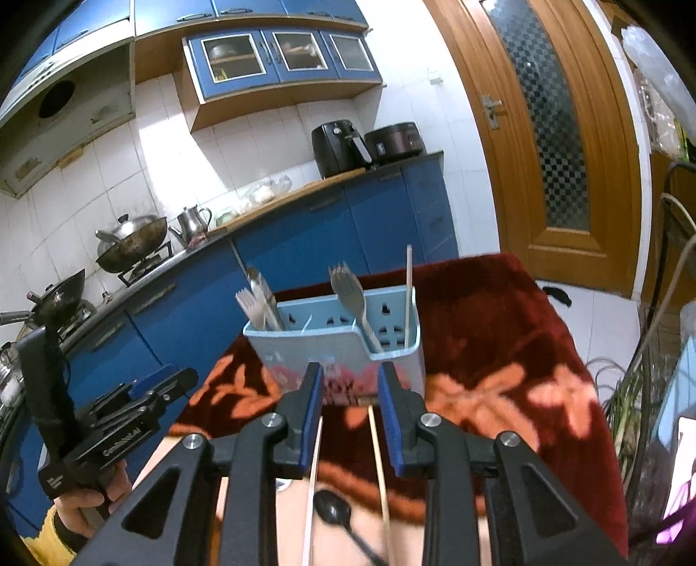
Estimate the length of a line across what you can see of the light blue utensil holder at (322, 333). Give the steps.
Real span ≈ 12.8 cm
Edges: (327, 295), (341, 404)
Apparent span = √((341 - 327)² + (404 - 295)²) = 110 px
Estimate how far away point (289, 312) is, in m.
0.33
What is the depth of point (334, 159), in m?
1.13
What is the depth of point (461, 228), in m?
1.49
